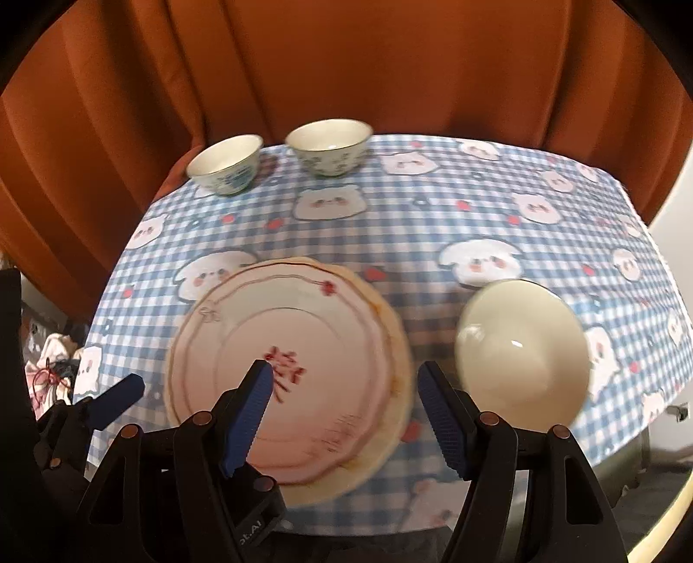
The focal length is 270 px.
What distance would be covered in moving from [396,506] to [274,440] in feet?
0.374

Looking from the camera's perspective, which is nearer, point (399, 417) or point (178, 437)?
point (178, 437)

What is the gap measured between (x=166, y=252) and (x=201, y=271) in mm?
95

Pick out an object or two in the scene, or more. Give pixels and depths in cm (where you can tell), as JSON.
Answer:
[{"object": "cream plate", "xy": [390, 415], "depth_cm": 16.7}, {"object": "pale green bowl", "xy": [522, 354], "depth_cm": 20.6}, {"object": "orange curtain", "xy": [346, 56]}]

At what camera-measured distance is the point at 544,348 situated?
19.2 cm

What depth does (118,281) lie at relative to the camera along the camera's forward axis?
31.8 centimetres

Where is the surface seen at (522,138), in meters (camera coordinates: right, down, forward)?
(0.403, -0.357, 0.422)

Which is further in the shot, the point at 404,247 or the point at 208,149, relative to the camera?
the point at 208,149

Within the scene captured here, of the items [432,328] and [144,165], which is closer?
[432,328]

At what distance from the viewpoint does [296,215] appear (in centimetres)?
34.7

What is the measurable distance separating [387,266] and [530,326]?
0.163 metres

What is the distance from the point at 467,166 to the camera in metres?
0.401

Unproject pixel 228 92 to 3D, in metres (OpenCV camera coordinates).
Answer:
(-0.207, -0.364, 0.335)

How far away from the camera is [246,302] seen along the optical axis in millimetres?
227

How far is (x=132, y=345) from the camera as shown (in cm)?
25.6

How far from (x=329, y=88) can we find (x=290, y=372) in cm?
46.7

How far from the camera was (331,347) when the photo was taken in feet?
0.698

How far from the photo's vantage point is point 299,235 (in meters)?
0.326
